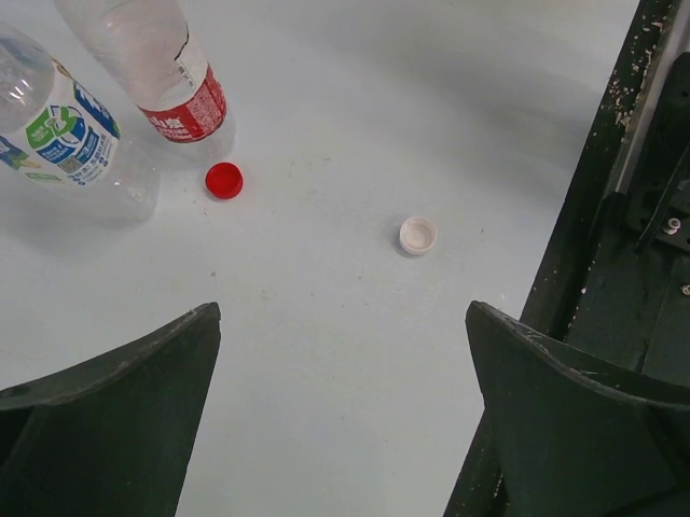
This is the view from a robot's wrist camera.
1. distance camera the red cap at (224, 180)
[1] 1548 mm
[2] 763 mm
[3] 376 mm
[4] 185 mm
[3] 376 mm
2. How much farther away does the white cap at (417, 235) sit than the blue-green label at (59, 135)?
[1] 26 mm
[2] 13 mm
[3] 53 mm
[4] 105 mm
[4] 105 mm
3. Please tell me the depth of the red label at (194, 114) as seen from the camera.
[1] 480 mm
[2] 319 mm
[2] 319 mm
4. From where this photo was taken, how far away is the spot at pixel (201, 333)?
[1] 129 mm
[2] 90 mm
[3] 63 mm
[1] 129 mm
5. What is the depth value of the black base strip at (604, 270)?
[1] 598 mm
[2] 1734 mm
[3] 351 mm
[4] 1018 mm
[3] 351 mm
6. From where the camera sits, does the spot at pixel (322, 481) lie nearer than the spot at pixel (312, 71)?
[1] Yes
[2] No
[1] Yes
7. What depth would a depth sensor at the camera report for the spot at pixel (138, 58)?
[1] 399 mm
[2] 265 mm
[2] 265 mm
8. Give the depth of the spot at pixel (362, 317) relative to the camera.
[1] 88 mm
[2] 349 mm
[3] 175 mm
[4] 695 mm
[2] 349 mm
